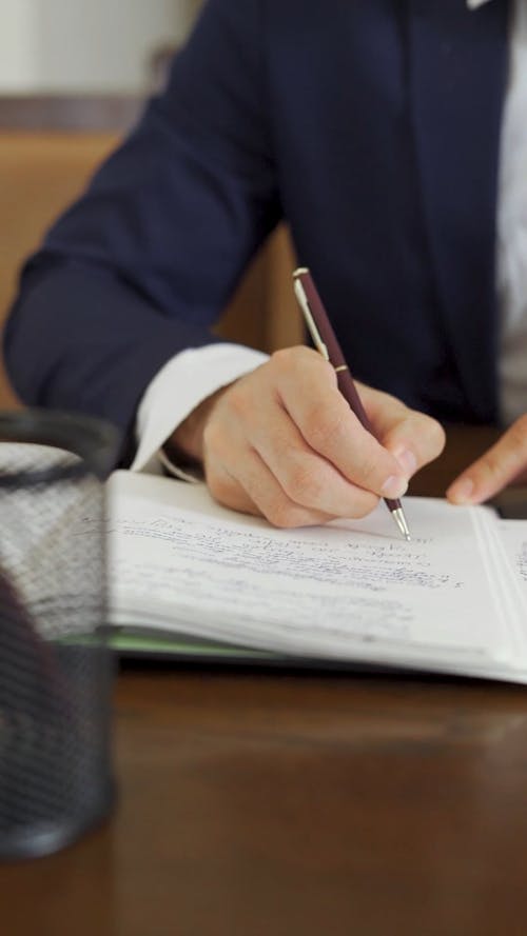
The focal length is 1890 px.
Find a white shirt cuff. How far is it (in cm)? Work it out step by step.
Pixel: (184, 394)
Edges: (131, 470), (233, 344)
Span in pixels = sqrt((233 - 131)^2 + (470 - 344)^2) = 162 px
Physical span ≈ 7.6 cm
Depth = focal length * physical span / span in pixels = 1890 * 7.6 / 162 = 88.7 cm
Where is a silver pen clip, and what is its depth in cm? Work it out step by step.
Pixel: (309, 316)
Edges: (294, 272), (326, 360)
Span in pixels = sqrt((326 - 294)^2 + (360 - 272)^2) = 94 px
Physical span ≈ 3.9 cm
Depth = focal length * physical span / span in pixels = 1890 * 3.9 / 94 = 78.4 cm
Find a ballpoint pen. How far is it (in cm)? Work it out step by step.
Pixel: (337, 363)
Edges: (297, 271), (409, 538)
Span in pixels = sqrt((409 - 297)^2 + (538 - 271)^2) = 290 px
Physical span ≈ 12.1 cm
Depth = focal length * physical span / span in pixels = 1890 * 12.1 / 290 = 78.9 cm
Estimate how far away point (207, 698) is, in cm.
61.6
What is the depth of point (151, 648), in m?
0.628
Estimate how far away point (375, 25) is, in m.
1.066
